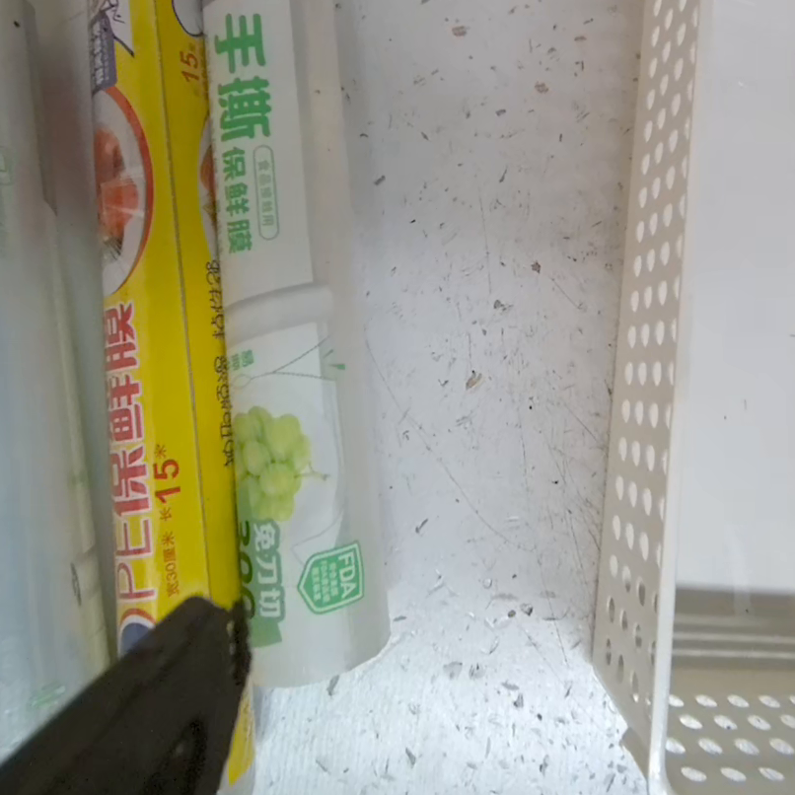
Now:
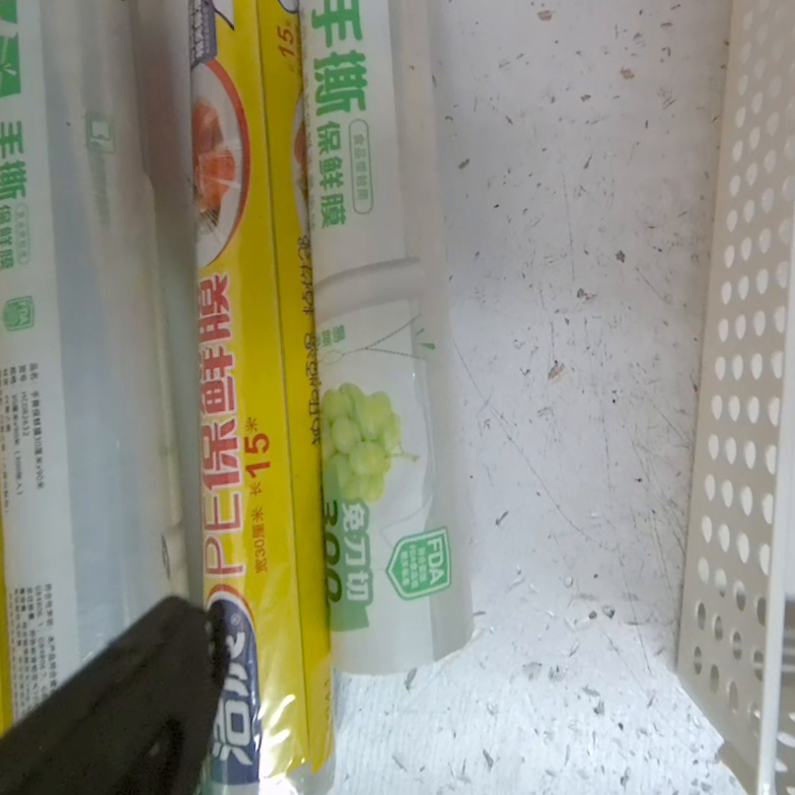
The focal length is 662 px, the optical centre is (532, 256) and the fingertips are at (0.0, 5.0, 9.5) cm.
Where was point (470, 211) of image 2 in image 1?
[387, 227]
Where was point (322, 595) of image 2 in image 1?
[237, 612]
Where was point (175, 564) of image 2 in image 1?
[86, 591]
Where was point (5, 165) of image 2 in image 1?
out of view
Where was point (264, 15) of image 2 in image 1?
[166, 41]
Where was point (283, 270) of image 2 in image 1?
[191, 296]
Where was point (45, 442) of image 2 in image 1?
out of view
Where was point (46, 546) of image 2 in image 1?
out of view
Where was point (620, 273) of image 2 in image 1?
[536, 283]
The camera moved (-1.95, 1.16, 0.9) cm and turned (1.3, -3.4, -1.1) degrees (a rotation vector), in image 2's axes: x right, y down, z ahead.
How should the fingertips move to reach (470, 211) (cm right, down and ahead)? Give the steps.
In image 1: (387, 227)
Lens distortion: small
With the camera's turn undone = (387, 227) rotated by (-1.3, 3.4, 1.1) degrees = (428, 240)
Shift in x = 428 - 470 = -42 px
Pixels from centre = 428 - 532 = -104 px
Depth = (focal length * move right - pixels from centre * move ahead) / shift = (662 * (-1.95) - (-104) * 0.9) / (-42) = (-1290.9 - (-93.6)) / (-42) = -1197.3 / (-42) = 28.5 cm
Right of the camera: about -2.6 cm
Down from the camera: about -1.8 cm
From the fingertips = (right, down, depth) - fingertips = (-2.6, -1.8, 28.5) - (0.0, 5.0, 9.5) = (-2.6, -6.8, 19.0) cm
Between the fingers? no
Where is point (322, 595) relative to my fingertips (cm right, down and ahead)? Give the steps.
In image 1: (237, 612)
Lens distortion: small
With the camera's turn undone = (237, 612) rotated by (-1.3, 3.4, 1.1) degrees = (273, 617)
Shift in x = 273 - 322 = -49 px
Pixels from centre = 273 - 532 = -259 px
Depth = (focal length * move right - pixels from centre * move ahead) / shift = (662 * (-1.95) - (-259) * 0.9) / (-49) = (-1290.9 - (-233.1)) / (-49) = -1057.8 / (-49) = 21.6 cm
Right of the camera: about -6.9 cm
Down from the camera: about 10.4 cm
From the fingertips = (right, down, depth) - fingertips = (-6.9, 10.4, 21.6) - (0.0, 5.0, 9.5) = (-6.9, 5.4, 12.1) cm
Between the fingers? no
